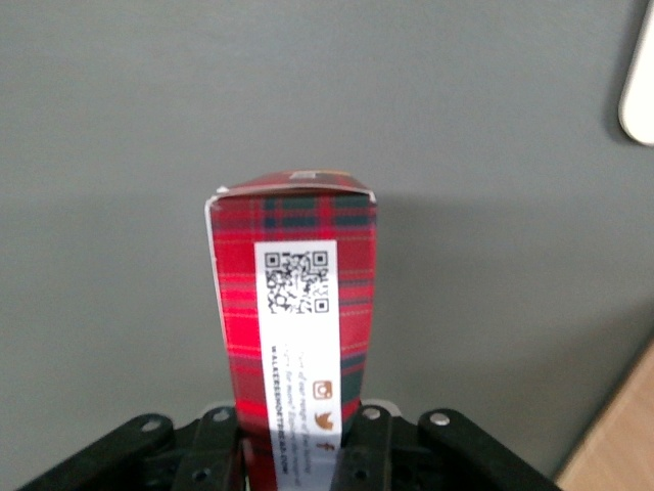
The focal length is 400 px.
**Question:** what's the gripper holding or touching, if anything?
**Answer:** it looks like it's holding a red tartan box with a white label on it.

**Question:** Could you estimate how far the box at 297,339 is from the camera, in cm?
**Answer:** 11.2cm

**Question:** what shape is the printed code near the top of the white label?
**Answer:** it's square.

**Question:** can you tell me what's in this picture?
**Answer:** a red tartan box with a qr code and social media icons on its white label sits between black gripper fingers, with a plain grey surface behind it and a bit of light wood at the lower right.

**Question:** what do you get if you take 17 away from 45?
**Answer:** you get 28.

